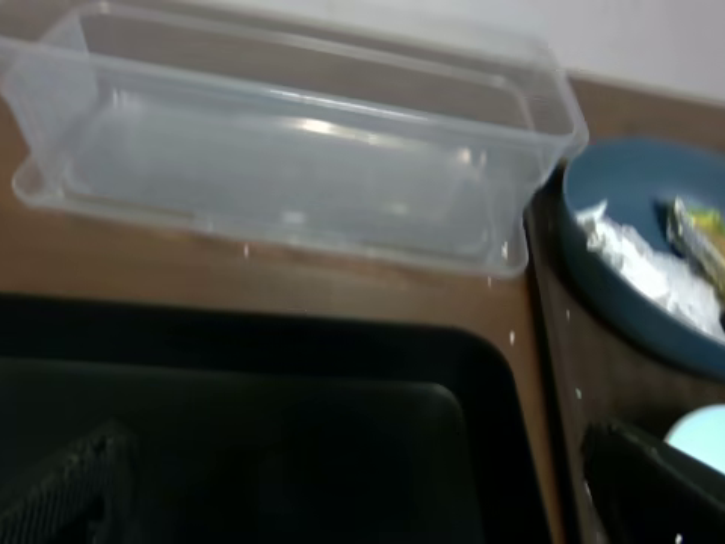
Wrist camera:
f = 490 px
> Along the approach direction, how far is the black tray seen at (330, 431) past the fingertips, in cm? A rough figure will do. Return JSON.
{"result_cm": 11}
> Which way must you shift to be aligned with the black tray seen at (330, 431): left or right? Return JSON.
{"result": "left"}
